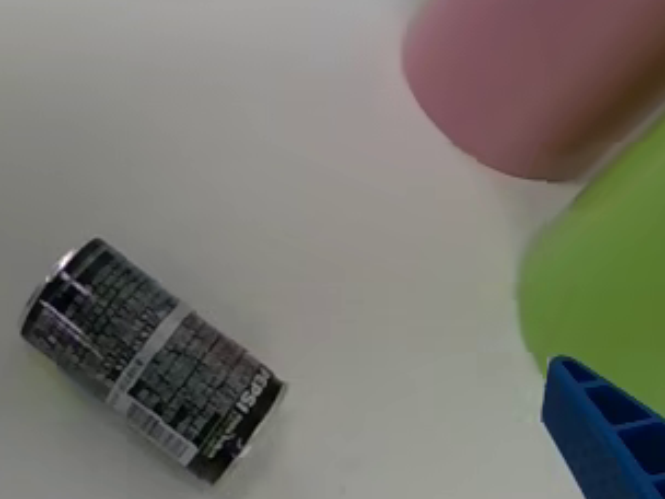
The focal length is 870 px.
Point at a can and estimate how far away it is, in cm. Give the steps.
Pixel: (187, 388)
Edges: (48, 274), (250, 438)
Span in pixels = √((250 - 48)² + (438 - 274)²) = 260 px
Physical span ≈ 10.3 cm
Depth = focal length × physical span / span in pixels = 870 × 10.3 / 260 = 34.5 cm
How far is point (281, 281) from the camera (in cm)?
43.0
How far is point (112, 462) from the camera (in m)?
0.357
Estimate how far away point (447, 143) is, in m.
0.518
